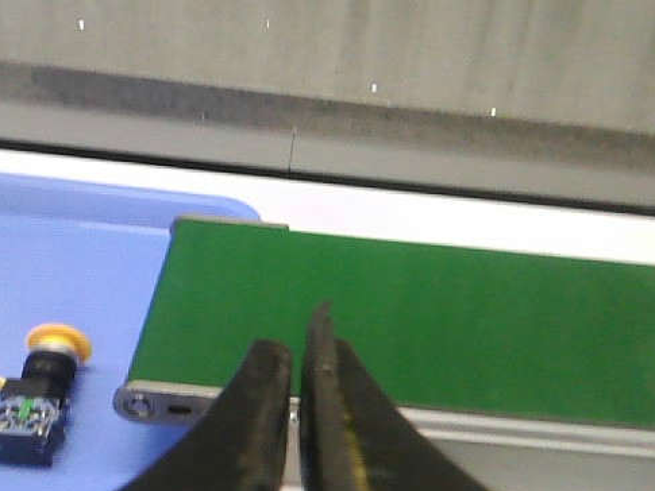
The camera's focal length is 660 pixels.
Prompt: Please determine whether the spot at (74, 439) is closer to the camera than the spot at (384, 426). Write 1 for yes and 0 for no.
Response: 0

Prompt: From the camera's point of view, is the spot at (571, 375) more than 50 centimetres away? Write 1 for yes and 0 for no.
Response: 0

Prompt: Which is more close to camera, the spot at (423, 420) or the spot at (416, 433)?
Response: the spot at (416, 433)

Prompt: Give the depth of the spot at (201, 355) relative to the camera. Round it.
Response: 35 centimetres

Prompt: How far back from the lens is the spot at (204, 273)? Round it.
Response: 41 centimetres

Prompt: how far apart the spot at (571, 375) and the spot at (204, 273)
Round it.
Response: 22 centimetres

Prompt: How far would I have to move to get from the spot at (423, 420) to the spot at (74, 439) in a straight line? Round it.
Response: 19 centimetres

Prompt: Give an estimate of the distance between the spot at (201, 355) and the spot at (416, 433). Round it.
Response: 28 centimetres

